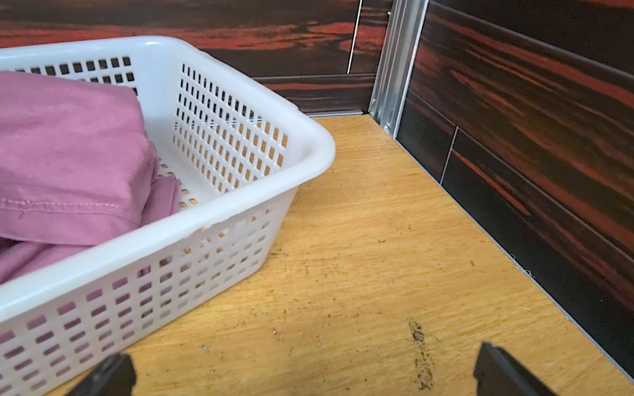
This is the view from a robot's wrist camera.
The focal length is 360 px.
The range from the camera to point (312, 247) is 29.9 centimeters.
Depth-wise, of point (418, 27) and point (293, 336), the nearer is point (293, 336).
Taking depth into account, point (591, 244) and point (476, 138) are 14.5 centimeters apart.
